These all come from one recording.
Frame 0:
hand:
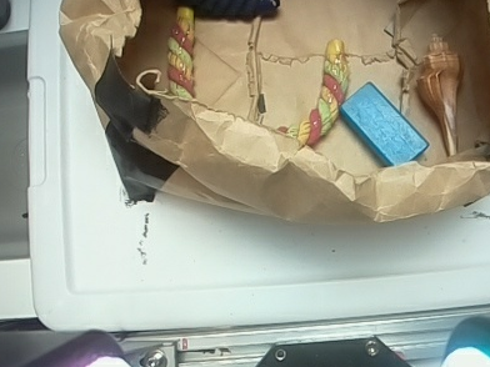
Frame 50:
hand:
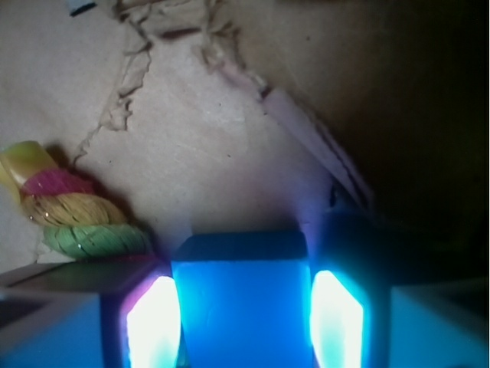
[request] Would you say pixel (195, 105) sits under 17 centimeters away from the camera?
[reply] yes
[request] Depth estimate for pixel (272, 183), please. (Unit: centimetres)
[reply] 8.3 centimeters
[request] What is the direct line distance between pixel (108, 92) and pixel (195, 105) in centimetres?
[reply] 3.0 centimeters
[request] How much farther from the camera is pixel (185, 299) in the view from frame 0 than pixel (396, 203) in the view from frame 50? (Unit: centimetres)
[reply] 21.5 centimeters
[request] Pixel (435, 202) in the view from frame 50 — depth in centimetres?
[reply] 7.8 centimeters
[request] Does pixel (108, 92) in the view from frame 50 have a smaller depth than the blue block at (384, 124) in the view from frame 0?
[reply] yes
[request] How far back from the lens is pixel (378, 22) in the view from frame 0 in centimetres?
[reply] 30.2 centimeters
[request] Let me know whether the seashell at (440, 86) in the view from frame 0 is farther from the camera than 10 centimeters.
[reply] yes
